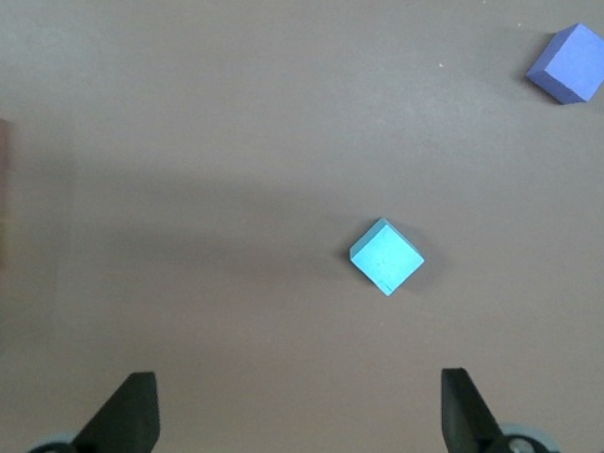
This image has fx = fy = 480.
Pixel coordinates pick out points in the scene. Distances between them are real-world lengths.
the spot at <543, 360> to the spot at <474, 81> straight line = 36.4 centimeters
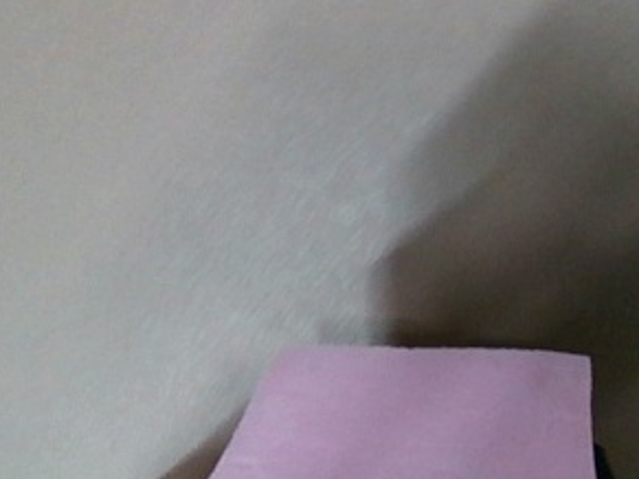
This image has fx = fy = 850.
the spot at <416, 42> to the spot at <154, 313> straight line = 9.2 centimeters
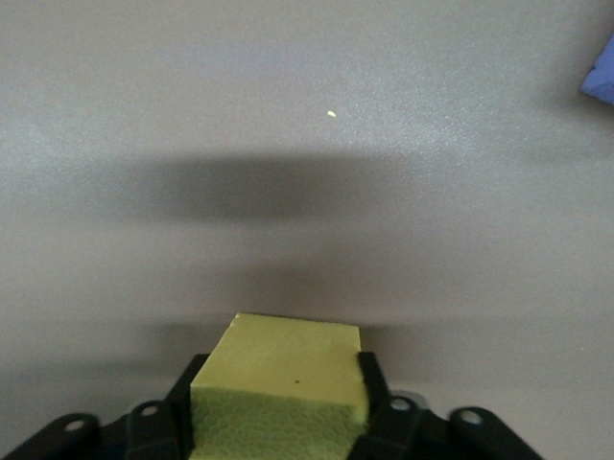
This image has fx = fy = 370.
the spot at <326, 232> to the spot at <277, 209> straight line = 2.5 centimeters
